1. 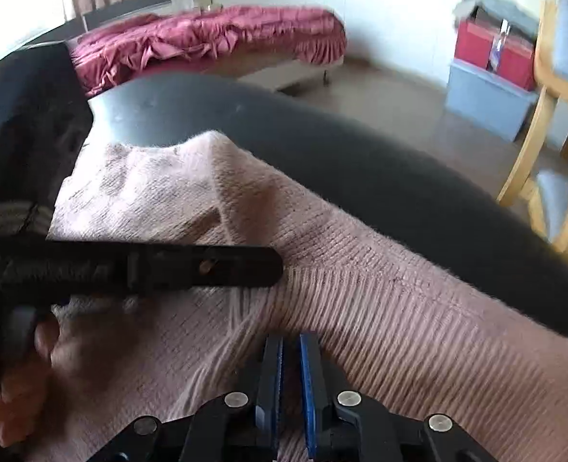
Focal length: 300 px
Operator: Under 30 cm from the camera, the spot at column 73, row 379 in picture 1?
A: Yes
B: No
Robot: A
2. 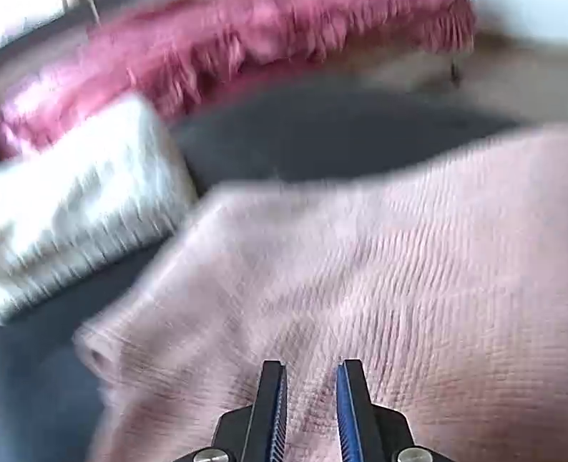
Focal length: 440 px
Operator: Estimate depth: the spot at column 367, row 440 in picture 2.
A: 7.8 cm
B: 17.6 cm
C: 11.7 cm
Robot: A
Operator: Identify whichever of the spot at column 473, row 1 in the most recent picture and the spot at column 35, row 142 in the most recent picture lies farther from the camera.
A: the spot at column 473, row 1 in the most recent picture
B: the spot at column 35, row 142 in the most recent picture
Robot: A
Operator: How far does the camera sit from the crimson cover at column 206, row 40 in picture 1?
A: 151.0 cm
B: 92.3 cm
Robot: B
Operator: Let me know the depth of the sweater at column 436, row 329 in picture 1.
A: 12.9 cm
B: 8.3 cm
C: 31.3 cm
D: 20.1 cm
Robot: A
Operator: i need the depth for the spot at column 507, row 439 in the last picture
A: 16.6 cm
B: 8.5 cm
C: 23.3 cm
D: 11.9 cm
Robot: D
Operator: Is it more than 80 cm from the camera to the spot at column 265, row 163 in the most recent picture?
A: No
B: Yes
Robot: A
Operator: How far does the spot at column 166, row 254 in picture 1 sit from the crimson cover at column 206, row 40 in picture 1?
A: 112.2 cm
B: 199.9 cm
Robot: A
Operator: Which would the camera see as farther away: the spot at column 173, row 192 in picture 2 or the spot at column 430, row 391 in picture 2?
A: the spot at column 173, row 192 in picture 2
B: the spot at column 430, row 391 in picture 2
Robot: A
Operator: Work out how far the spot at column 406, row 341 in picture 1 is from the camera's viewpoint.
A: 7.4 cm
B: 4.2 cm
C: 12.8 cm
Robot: C
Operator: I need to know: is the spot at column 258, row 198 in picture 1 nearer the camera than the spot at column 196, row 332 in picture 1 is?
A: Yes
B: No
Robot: B
